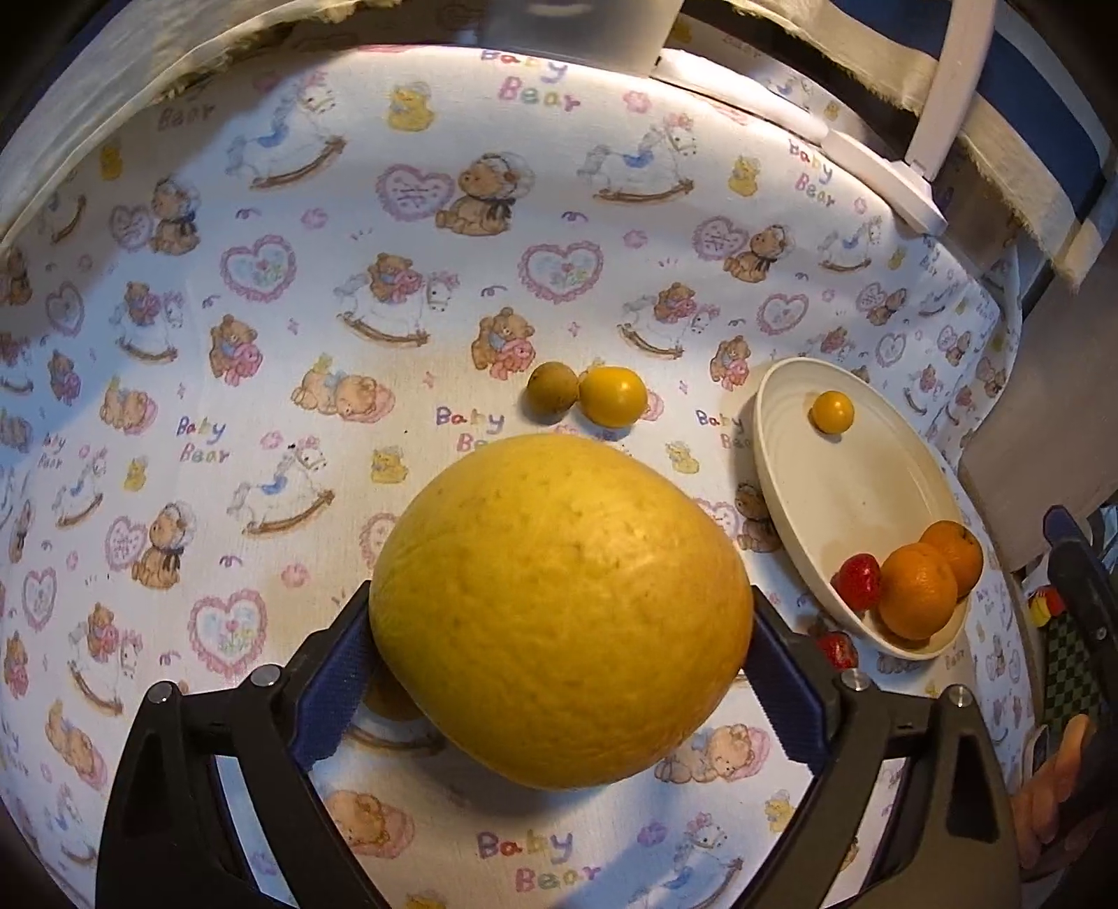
Query: Suppose a person claims the large yellow pomelo located at (560, 609) is farther from the lens than the brownish fruit located at (553, 391). Is that person right or wrong?
Result: Wrong.
Query: If the lens is focused on the yellow fruit located at (613, 397), should I tell the photographer to turn the focus farther or nearer to sharpen the large yellow pomelo located at (560, 609)?
Result: Nearer.
